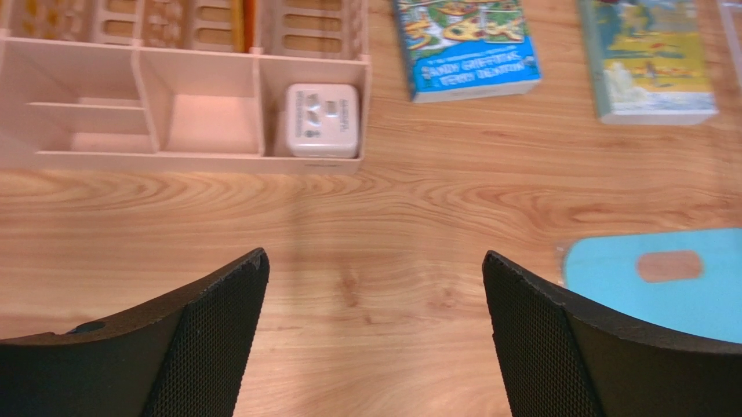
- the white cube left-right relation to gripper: Left
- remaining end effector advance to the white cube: 6.5 inches
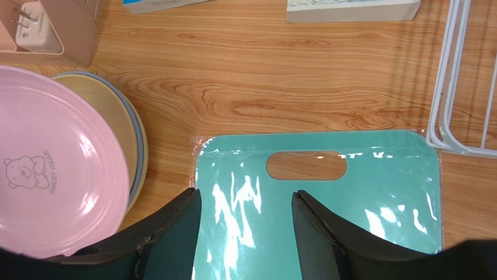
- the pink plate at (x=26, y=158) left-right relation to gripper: Left
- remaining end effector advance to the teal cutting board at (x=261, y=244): 2.1 inches
